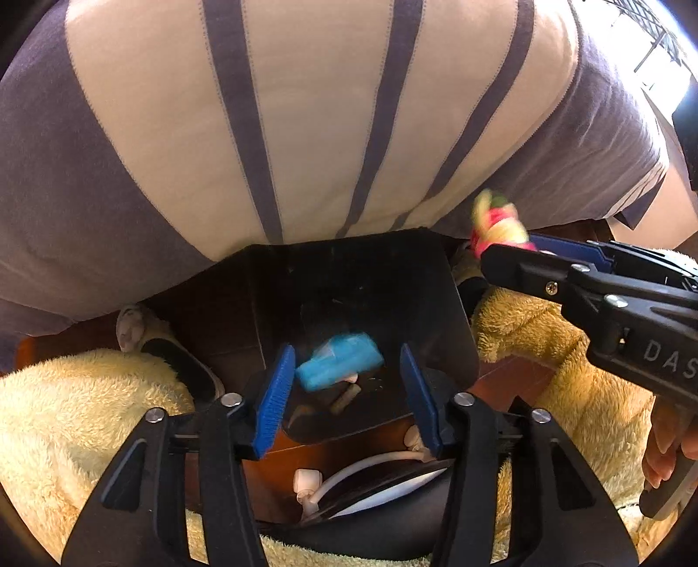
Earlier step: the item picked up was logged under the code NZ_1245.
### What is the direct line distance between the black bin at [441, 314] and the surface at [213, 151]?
23.1 cm

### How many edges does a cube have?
A cube has twelve edges.

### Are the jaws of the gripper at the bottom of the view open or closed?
Open

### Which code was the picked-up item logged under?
NZ_1245

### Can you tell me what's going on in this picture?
A person in fuzzy yellow clothing sits in front of striped fabric with a dark container on the floor between their feet, while handheld grippers are in use and a blue item is over the container.

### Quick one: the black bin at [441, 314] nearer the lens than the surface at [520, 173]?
no

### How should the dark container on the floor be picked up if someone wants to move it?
Hold it by opposite sides of the rim and keep it level so nothing spills out.

